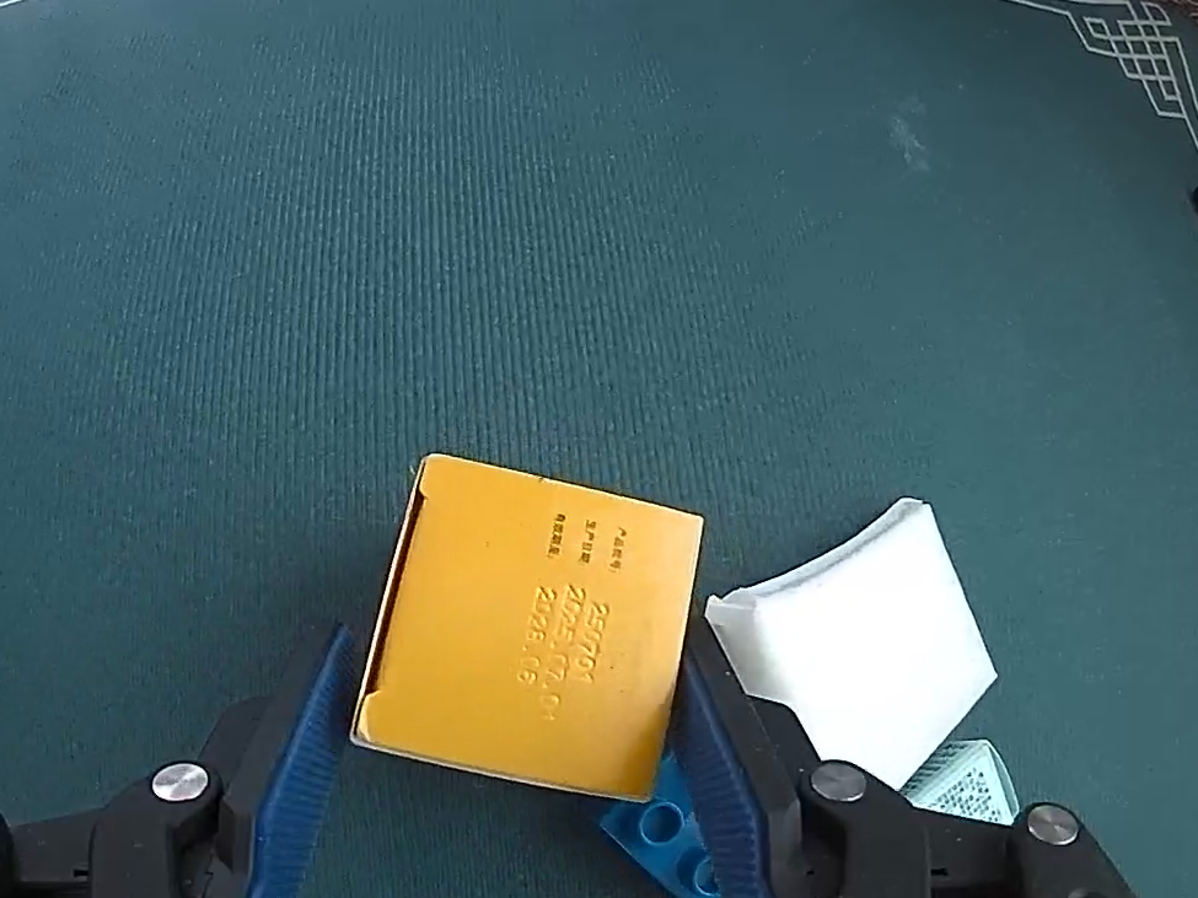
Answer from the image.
Which sits in front relative to the camera, the white pack or the yellow box? Answer: the yellow box
How wide does the yellow box measure? Answer in centimeters. Answer: 4.4 cm
Say the depth of the blue brick. Answer in centimeters. Answer: 12.3 cm
